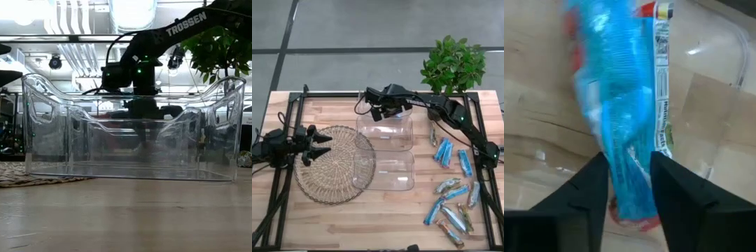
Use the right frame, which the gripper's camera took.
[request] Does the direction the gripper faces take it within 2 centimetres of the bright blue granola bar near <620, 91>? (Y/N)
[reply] N.
